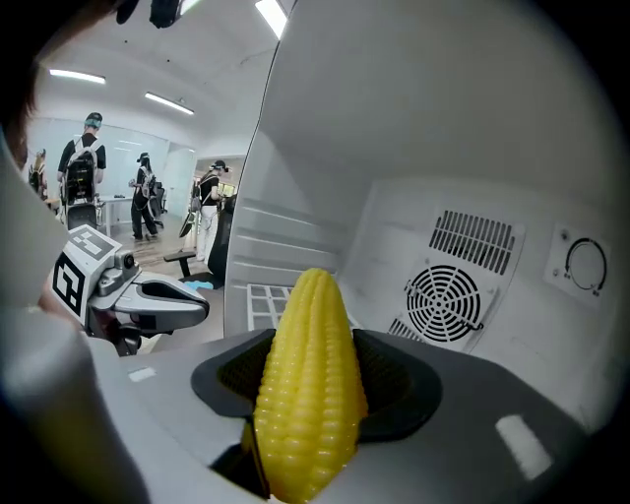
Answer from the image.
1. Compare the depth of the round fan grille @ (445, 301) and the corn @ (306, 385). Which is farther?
round fan grille
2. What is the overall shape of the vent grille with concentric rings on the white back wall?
Round
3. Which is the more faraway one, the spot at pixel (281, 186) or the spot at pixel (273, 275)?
spot at pixel (273, 275)
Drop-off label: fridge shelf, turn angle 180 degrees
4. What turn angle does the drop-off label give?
180 degrees
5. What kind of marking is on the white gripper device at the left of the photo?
A black-and-white square marker
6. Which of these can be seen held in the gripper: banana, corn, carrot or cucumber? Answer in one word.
Corn
